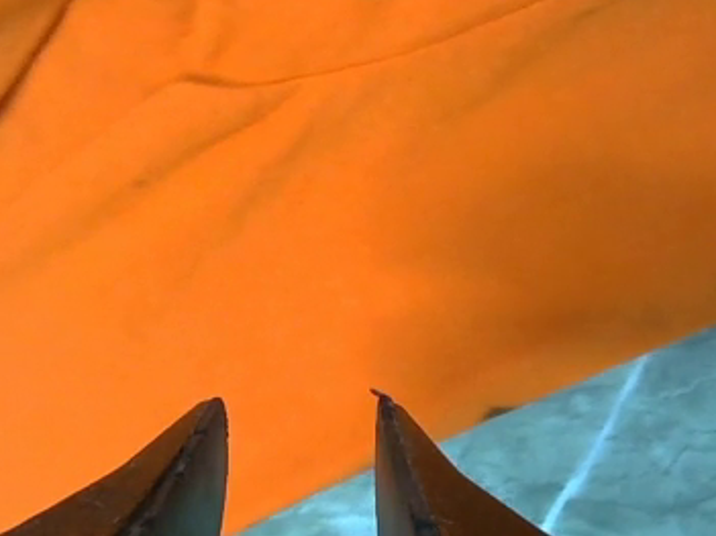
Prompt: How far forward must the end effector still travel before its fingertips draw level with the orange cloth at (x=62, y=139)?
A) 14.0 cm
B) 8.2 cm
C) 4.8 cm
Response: B)

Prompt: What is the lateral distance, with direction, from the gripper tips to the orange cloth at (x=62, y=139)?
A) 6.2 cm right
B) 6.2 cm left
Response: B)

